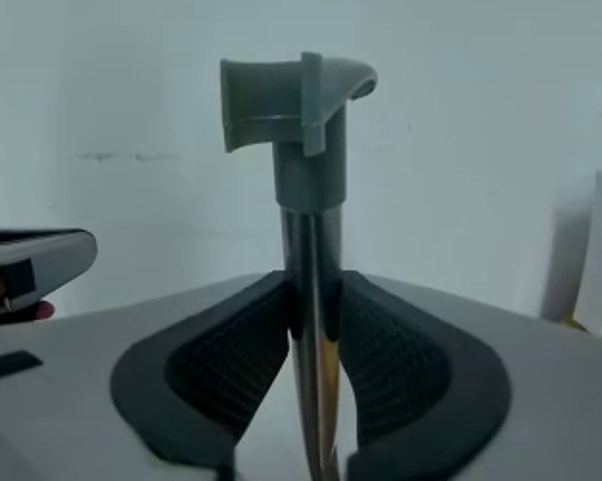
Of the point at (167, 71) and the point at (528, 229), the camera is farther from the point at (528, 229).
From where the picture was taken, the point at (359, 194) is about 35 cm away.
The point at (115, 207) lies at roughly 34 cm from the camera.
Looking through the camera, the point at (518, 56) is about 28 cm away.
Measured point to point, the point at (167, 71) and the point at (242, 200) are 18 cm apart.
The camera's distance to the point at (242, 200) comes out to 34 cm.
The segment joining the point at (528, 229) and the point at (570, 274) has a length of 17 cm.
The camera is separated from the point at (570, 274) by 43 cm.
